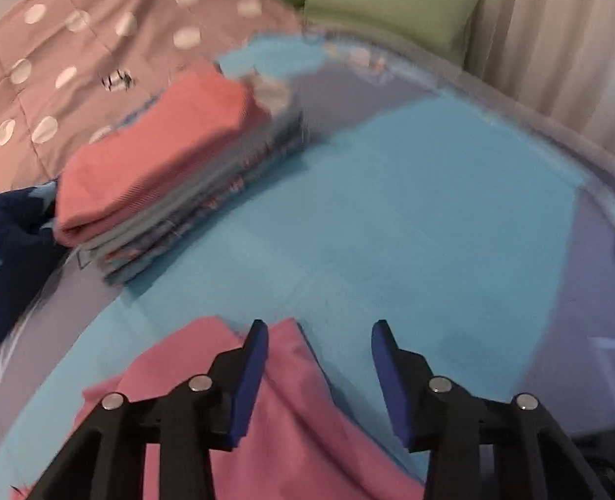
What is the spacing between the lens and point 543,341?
6.06 inches

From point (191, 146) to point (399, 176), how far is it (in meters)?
0.170

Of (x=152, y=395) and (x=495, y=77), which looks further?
(x=495, y=77)

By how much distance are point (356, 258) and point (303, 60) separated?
1.275 ft

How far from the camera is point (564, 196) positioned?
0.263 meters

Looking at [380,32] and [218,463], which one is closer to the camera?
[218,463]

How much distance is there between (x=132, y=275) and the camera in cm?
20.1

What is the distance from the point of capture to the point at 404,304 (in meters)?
0.181

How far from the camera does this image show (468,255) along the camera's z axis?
0.197 metres

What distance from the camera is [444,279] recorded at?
187 millimetres

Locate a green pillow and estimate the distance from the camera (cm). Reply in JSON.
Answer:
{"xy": [391, 7], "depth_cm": 59.9}

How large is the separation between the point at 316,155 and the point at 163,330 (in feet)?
0.628

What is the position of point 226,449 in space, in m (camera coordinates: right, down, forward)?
(-0.021, 0.051, 0.063)

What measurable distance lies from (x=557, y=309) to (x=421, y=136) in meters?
0.218

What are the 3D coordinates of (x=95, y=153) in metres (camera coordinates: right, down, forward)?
(-0.194, -0.087, 0.215)

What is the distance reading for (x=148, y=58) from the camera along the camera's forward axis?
531mm

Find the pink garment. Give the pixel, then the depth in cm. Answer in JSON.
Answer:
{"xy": [307, 469], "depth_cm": 12.2}

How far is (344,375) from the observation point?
6.35 inches

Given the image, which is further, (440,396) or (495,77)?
(495,77)
